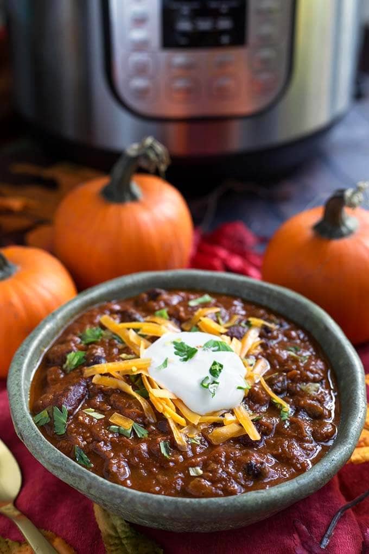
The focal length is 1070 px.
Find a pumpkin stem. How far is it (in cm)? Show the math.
Location: (129, 166)
Opposite edges: (107, 199), (160, 143)
Apparent span = √((160 - 107)² + (199 - 143)²) = 77 px
Physical span ≈ 4.5 cm
Depth = focal length × physical span / apparent span = 1070 × 4.5 / 77 = 62.5 cm
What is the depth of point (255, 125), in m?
0.71
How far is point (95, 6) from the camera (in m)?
0.67
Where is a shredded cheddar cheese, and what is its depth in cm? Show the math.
Location: (247, 422)
Opposite edges: (236, 406), (257, 440)
Apparent span = √((257 - 236)² + (440 - 406)²) = 40 px
Physical span ≈ 1.7 cm
Depth = focal length × physical span / apparent span = 1070 × 1.7 / 40 = 45.5 cm
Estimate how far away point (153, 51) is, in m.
0.68
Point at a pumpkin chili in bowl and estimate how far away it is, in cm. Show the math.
Location: (187, 395)
Opposite edges: (32, 384), (337, 406)
Apparent span = √((337 - 32)² + (406 - 384)²) = 306 px
Physical span ≈ 13.7 cm
Depth = focal length × physical span / apparent span = 1070 × 13.7 / 306 = 47.9 cm
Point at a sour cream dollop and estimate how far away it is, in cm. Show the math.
Location: (196, 371)
Opposite edges: (148, 346), (243, 397)
Apparent span = √((243 - 148)² + (397 - 346)²) = 108 px
Physical span ≈ 4.8 cm
Depth = focal length × physical span / apparent span = 1070 × 4.8 / 108 = 47.6 cm
